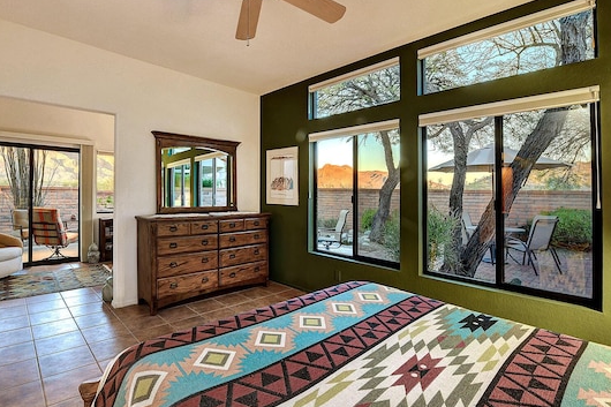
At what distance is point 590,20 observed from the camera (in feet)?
8.00

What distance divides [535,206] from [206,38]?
127 inches

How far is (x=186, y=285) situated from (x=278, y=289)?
1259mm

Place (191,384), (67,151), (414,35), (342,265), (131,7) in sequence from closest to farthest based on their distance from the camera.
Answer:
(191,384) → (131,7) → (414,35) → (342,265) → (67,151)

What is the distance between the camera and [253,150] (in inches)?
189

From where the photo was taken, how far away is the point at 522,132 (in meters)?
2.73

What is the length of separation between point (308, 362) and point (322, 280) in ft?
9.20

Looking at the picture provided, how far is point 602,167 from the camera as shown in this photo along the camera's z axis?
93.0 inches

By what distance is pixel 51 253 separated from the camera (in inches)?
218

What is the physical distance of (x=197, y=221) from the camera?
364 cm

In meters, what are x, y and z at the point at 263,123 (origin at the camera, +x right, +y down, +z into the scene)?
(-0.66, -1.22, 4.84)

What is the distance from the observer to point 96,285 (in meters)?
4.32

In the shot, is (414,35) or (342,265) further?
(342,265)

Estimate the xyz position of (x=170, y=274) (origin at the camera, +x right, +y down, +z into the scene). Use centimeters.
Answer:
(-150, 78, 344)

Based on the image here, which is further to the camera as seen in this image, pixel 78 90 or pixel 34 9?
pixel 78 90

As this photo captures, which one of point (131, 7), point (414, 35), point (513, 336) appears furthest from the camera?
point (414, 35)

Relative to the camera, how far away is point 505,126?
2790mm

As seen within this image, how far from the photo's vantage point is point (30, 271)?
488 cm

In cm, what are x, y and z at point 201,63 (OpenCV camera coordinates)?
(-123, -164, 363)

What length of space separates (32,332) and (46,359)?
2.14 ft

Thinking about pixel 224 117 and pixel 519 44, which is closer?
pixel 519 44

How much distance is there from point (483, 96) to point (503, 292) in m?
1.63

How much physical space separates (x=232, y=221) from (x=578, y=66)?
11.4 feet
